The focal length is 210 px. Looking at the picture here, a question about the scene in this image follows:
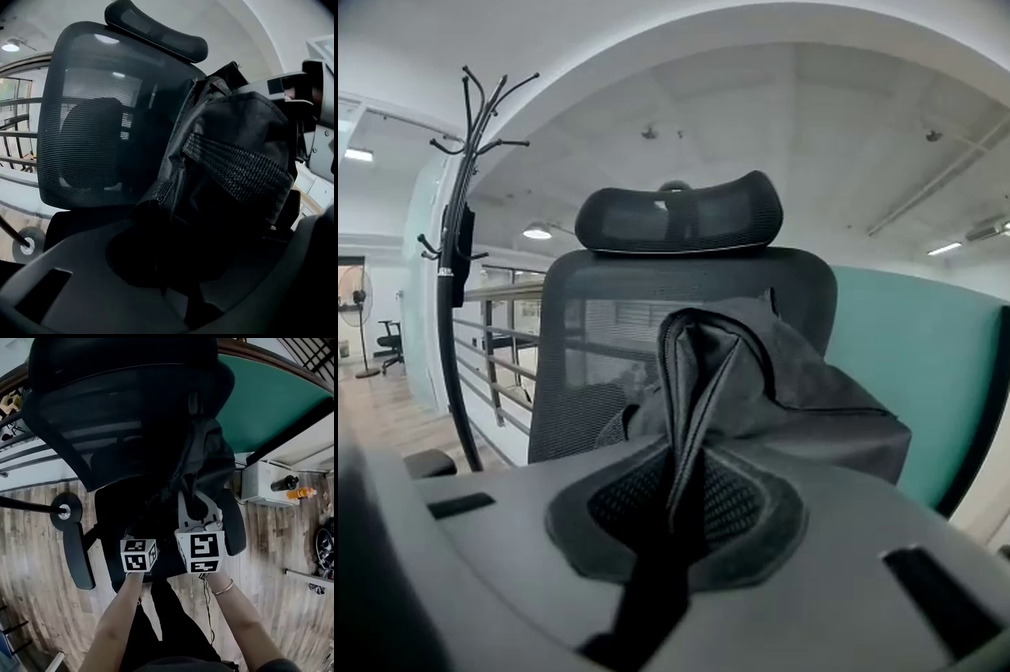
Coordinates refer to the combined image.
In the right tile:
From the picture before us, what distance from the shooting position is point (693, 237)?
32.1 cm

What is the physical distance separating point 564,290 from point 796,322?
1.313 ft

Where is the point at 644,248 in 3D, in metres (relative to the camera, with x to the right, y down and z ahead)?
(-0.051, -0.151, 0.346)

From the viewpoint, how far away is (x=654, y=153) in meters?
2.468

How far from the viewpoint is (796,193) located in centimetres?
306.4

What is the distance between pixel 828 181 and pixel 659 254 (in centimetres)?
429.0

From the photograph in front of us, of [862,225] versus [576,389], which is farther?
[862,225]

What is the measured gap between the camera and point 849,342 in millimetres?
281

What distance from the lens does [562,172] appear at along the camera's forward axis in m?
2.707

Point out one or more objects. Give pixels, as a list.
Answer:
- coat rack [460,256]

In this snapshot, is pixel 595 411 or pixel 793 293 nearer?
pixel 793 293

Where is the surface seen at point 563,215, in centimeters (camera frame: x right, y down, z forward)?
(-242.5, -259.8, 388.9)

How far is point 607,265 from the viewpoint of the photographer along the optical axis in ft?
1.192

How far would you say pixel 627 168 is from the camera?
9.097ft

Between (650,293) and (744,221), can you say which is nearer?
(744,221)

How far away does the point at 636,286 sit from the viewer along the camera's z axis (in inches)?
13.56

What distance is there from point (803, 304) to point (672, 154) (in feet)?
11.336

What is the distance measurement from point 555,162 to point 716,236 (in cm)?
385.5
